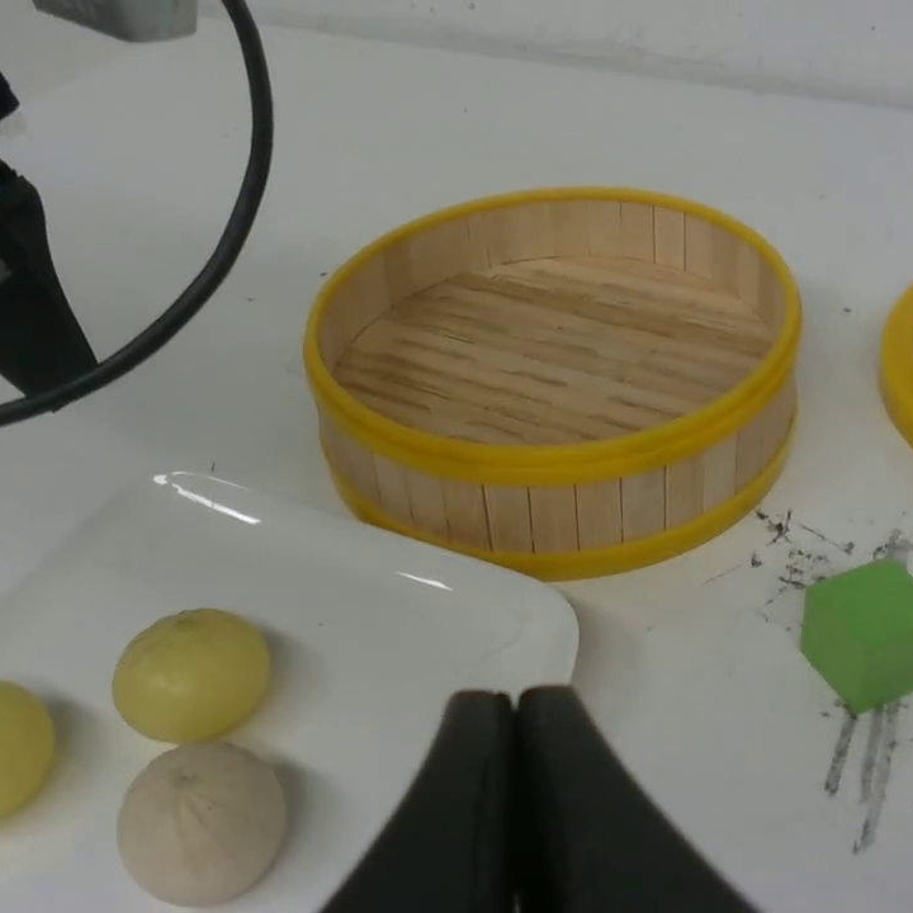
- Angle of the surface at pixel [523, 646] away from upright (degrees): 58
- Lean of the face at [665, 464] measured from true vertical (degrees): 3
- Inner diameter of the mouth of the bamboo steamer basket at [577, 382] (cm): 20.6
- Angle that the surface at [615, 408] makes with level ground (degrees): 8
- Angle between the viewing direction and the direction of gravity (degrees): 52
